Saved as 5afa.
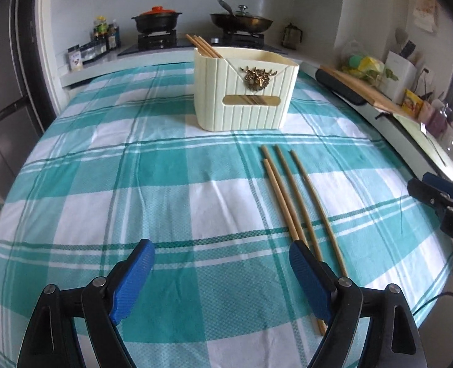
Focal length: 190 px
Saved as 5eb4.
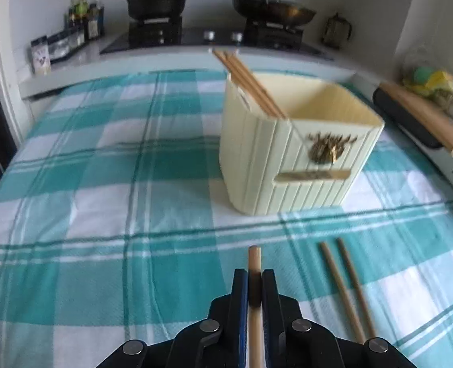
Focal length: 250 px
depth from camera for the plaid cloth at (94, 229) 24.9 cm
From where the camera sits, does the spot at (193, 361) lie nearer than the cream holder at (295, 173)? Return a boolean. True
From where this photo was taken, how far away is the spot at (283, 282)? 22.1 cm
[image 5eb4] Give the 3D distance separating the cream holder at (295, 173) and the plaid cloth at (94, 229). 22.7 cm
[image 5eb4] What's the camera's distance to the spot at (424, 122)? 43.6 cm
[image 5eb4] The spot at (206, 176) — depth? 32.2 cm
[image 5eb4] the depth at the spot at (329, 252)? 24.6 cm
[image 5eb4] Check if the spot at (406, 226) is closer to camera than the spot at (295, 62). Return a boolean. True
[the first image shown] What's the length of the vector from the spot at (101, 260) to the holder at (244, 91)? 28.7 cm
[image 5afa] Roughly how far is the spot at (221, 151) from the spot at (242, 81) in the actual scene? 11.0 cm
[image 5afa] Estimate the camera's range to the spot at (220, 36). 97.7 cm
